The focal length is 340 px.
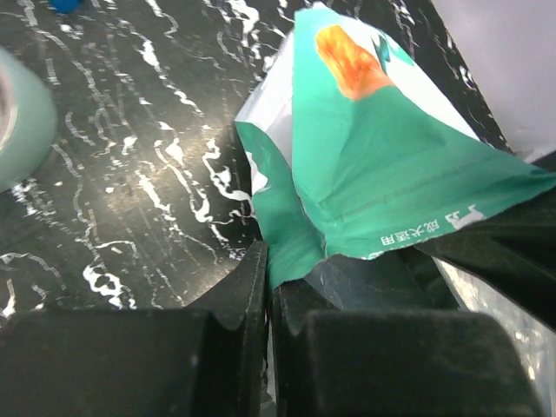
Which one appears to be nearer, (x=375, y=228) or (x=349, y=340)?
(x=349, y=340)

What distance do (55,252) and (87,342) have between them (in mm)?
378

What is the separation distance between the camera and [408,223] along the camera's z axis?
92 millimetres

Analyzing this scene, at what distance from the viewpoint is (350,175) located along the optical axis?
107mm

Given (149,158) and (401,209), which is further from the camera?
(149,158)

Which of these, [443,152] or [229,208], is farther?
[229,208]

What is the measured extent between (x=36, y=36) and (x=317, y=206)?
0.392m

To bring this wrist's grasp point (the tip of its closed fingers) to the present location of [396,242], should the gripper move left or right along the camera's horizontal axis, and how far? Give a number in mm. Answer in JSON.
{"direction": "right", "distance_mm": 36}

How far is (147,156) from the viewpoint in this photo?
373 millimetres

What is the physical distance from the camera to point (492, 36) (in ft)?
1.513

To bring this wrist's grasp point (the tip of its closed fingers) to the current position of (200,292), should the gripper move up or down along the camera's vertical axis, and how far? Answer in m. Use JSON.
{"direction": "down", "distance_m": 0.074}

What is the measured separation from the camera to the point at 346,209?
10.0 centimetres

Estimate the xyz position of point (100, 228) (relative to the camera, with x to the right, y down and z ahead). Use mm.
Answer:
(-182, 19, 359)

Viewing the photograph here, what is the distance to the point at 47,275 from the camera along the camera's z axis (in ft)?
1.131

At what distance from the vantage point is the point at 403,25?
46.7cm

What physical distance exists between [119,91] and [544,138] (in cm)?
58.6

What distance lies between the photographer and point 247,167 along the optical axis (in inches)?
15.93

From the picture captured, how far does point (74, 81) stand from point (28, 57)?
46 millimetres

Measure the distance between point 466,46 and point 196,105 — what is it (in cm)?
40.2

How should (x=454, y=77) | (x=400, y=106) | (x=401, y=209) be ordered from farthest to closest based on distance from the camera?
1. (x=454, y=77)
2. (x=400, y=106)
3. (x=401, y=209)

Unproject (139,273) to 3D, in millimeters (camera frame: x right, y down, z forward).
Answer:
(-144, 67, 370)

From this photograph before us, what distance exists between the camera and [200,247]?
38.8cm

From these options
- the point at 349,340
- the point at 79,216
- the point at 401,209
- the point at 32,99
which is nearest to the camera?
the point at 349,340

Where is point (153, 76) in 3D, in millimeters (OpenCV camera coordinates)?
(-131, -150, 376)

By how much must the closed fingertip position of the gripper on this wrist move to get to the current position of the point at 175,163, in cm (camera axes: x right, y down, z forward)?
(-10.5, -7.1, 23.2)

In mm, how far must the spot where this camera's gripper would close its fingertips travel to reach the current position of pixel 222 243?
253

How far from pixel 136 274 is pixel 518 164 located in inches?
14.24
